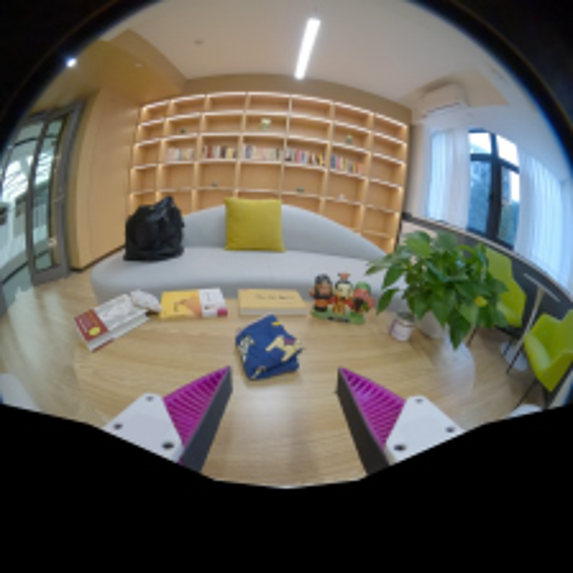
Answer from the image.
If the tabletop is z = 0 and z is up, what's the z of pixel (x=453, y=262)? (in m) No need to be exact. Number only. 0.27
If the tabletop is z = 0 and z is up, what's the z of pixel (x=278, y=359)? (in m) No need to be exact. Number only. 0.04
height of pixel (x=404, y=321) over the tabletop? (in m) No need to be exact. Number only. 0.07
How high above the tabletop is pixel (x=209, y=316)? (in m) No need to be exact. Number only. 0.00
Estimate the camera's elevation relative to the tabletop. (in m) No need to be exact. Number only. 0.35
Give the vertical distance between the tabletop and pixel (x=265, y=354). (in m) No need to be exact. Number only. 0.04
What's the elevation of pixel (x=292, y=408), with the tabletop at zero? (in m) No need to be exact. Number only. 0.00
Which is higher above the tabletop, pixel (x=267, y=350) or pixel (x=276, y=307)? pixel (x=267, y=350)
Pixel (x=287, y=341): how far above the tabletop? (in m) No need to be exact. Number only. 0.06
